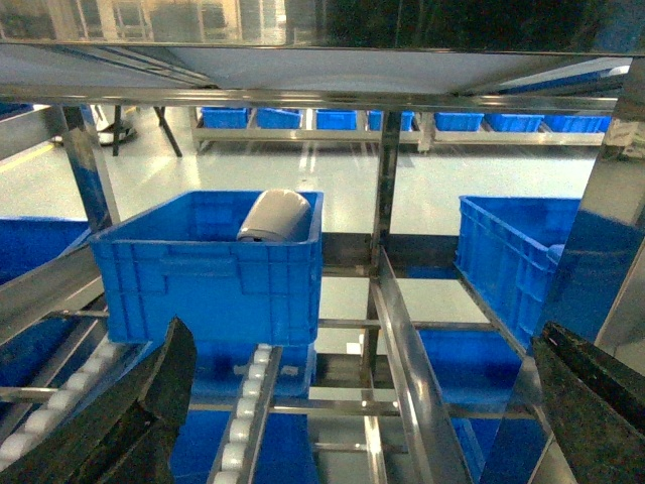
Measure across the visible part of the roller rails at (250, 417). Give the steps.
Actual size ≈ 4.1 cm
Edge pixels: (233, 412), (265, 422)
Apparent size = √((265 − 233)² + (422 − 412)²) = 34 px
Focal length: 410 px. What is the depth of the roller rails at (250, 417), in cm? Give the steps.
Depth = focal length × actual size / apparent size = 410 × 4.1 / 34 = 49.4 cm
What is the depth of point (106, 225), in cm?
94.7
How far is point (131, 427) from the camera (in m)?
0.07
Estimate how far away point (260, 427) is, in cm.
49.2
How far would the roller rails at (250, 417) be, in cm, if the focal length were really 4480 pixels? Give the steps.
Depth = focal length × actual size / apparent size = 4480 × 4.1 / 34 = 540.2 cm
